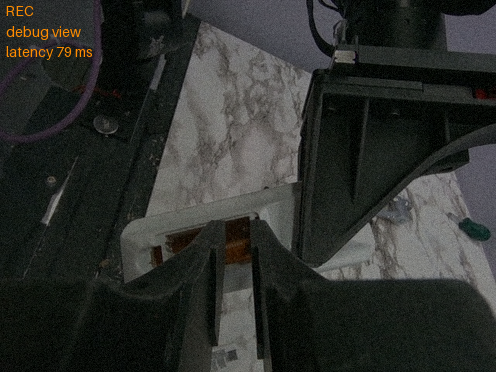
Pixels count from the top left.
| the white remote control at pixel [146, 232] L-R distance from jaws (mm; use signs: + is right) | -48 |
